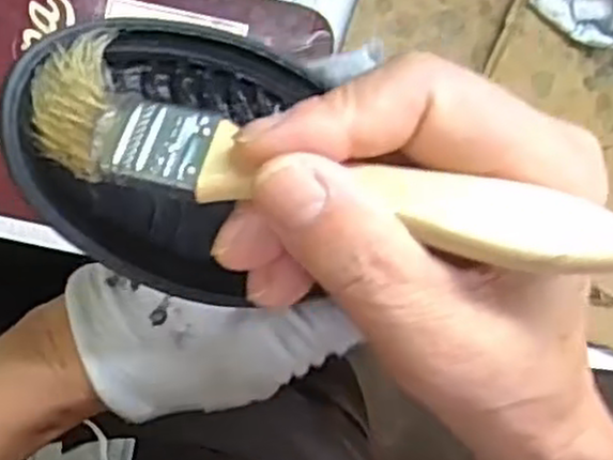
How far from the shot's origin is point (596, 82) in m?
0.448

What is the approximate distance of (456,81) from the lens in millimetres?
177

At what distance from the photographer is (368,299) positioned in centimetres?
17.5

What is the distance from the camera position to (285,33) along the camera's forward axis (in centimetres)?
42.6

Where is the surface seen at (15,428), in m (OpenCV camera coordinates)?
(-0.099, 0.068, 0.267)

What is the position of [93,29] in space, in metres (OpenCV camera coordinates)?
(-0.054, -0.051, 0.204)

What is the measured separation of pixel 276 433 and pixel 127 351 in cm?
17.5

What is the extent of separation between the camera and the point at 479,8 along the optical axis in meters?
0.441

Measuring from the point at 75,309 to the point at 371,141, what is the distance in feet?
0.440

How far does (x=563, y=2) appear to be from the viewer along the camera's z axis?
0.432 metres

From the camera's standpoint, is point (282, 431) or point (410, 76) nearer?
point (410, 76)

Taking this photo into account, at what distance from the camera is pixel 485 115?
0.178m

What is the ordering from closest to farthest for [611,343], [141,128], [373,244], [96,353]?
[373,244]
[141,128]
[96,353]
[611,343]

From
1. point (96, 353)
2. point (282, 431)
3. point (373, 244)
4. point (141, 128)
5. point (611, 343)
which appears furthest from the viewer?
point (611, 343)

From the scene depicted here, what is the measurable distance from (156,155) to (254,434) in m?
0.243

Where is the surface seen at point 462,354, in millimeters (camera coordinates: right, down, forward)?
(34, 27, 183)

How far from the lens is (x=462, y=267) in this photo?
0.186m

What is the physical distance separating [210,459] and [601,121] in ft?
0.868

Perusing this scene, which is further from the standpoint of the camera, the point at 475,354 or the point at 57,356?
the point at 57,356

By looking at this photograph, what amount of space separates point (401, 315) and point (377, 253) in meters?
0.015

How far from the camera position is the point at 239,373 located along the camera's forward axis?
257mm

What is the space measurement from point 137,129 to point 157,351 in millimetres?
90

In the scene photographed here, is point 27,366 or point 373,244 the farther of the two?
point 27,366
